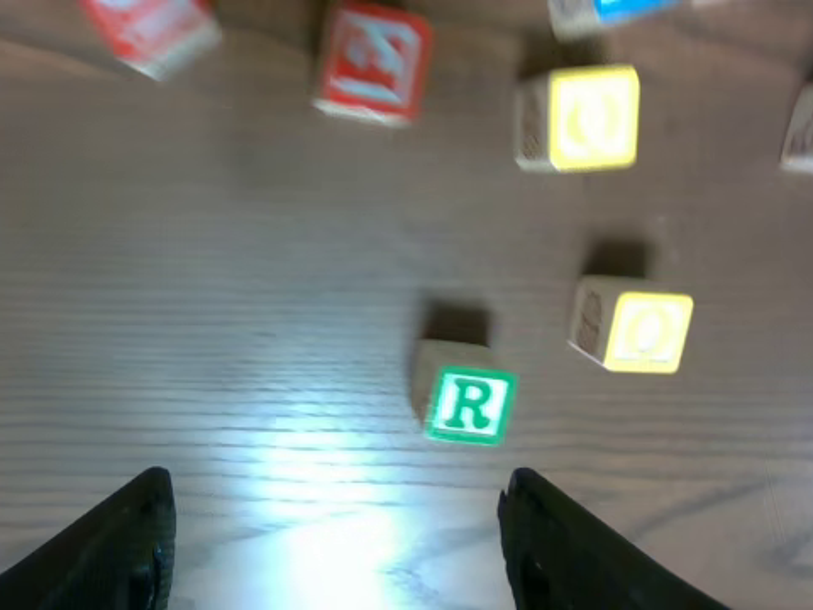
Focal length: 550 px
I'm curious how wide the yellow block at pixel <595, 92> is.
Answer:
About 3.0 centimetres.
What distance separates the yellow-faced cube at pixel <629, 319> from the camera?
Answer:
The camera is 20.0 centimetres from the yellow-faced cube at pixel <629, 319>.
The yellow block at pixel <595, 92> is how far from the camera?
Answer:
That's 17.7 centimetres.
